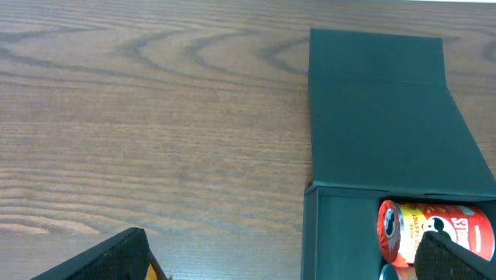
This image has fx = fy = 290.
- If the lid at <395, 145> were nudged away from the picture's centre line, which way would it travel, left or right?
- Right
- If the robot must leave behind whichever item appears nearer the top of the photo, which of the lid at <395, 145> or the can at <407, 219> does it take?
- The can
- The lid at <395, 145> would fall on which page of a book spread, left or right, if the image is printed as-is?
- Right
